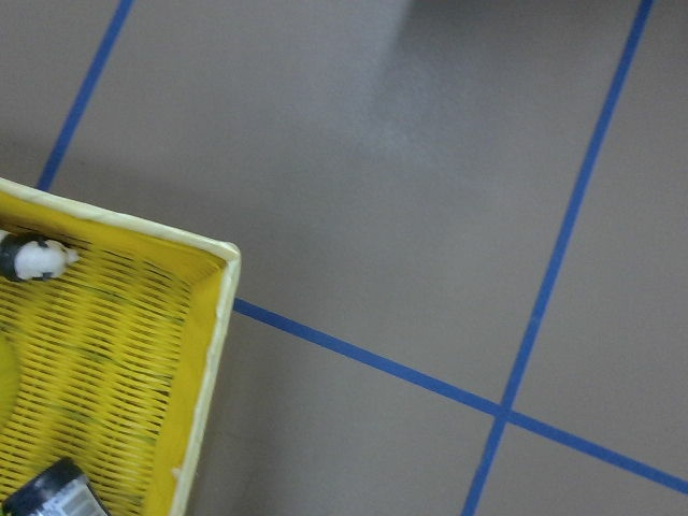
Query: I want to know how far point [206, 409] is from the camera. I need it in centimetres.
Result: roughly 31.8 cm
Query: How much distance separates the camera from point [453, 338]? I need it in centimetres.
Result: roughly 40.6 cm
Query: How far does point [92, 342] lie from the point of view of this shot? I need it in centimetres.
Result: roughly 37.8 cm
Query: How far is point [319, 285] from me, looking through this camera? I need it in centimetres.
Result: roughly 40.1 cm
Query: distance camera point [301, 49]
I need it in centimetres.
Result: roughly 41.5 cm
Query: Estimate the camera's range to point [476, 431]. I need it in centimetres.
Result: roughly 40.2 cm
